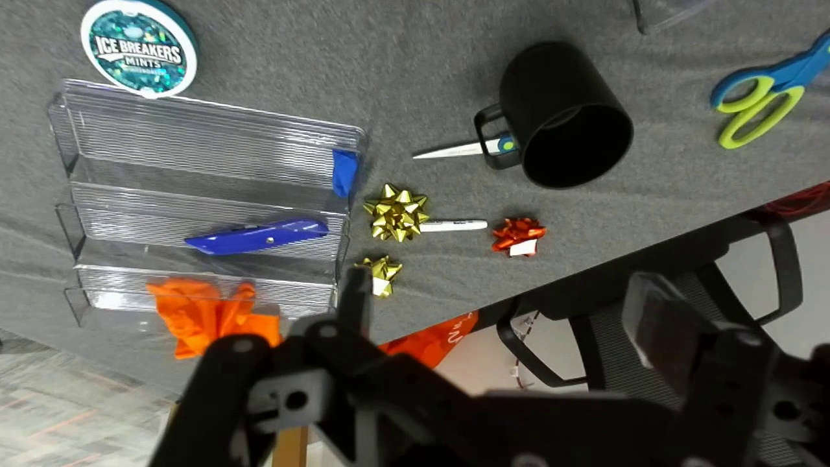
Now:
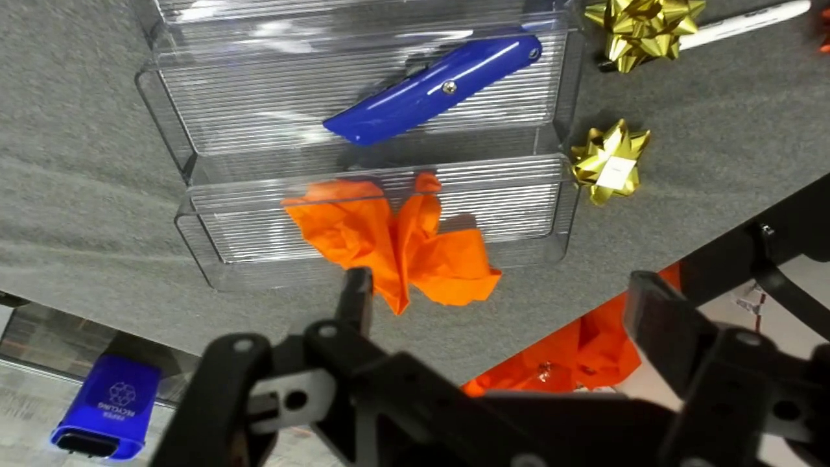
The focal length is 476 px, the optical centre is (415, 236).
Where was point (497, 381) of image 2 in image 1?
hidden
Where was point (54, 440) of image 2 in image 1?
out of view
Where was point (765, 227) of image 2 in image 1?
hidden
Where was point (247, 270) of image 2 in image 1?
[106, 314]
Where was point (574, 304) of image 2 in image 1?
hidden
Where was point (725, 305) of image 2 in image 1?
hidden
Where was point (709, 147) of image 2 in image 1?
[439, 275]
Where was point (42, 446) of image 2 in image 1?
out of view
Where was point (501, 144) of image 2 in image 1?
[302, 266]
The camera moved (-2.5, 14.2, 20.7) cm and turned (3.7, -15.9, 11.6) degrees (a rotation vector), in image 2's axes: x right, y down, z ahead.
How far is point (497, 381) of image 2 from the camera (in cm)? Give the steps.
In image 1: hidden, so can't triangulate
Depth by eye ≈ 139.1 cm
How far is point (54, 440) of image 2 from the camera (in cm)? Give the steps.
In image 1: out of view, so can't triangulate
Depth by eye ≈ 151.1 cm
